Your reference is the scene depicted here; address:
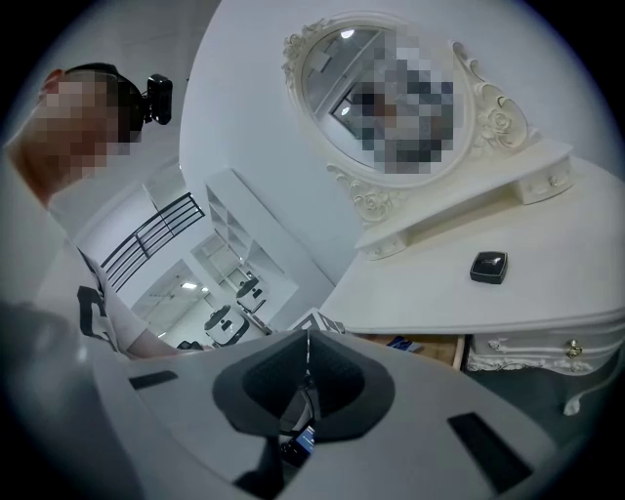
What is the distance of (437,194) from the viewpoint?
14.01 inches

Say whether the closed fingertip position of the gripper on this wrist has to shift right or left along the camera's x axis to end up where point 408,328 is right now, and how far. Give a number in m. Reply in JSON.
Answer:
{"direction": "right", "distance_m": 0.203}

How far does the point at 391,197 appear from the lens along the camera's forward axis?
485 mm

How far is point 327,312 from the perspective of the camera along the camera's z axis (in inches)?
20.71

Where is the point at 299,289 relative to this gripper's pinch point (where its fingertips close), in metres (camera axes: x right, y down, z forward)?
(-0.075, 0.198, 1.001)

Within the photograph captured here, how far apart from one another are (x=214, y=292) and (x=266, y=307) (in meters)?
1.816

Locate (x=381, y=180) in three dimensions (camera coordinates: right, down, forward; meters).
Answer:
(0.253, -0.272, 0.458)

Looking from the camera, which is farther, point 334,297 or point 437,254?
point 334,297

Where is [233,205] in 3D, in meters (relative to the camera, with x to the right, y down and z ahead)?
(-0.587, -0.395, 1.027)

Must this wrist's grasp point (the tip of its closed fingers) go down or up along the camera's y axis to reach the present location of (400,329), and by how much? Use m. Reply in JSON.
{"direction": "down", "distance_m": 0.098}

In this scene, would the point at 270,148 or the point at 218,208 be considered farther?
the point at 218,208

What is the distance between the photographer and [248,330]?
77.04 inches

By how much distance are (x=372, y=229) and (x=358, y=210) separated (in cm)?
10.2

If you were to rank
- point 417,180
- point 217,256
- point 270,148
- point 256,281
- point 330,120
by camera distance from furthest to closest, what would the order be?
point 217,256 > point 256,281 > point 270,148 > point 330,120 > point 417,180

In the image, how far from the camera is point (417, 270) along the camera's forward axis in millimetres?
345

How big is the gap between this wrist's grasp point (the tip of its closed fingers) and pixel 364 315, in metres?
0.328

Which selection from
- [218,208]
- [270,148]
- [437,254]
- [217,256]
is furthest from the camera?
[217,256]

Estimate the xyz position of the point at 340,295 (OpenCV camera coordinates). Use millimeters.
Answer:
(120, 153, 566)

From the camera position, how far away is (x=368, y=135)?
1.329 ft

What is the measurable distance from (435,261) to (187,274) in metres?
4.437

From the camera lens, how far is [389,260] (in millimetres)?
496

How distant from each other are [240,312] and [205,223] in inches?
79.67

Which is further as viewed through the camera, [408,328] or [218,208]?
[218,208]

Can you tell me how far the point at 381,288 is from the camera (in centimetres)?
41.1

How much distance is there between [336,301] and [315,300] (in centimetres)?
62.7

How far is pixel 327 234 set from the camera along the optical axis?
909 millimetres

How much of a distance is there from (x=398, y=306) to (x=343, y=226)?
55.2cm
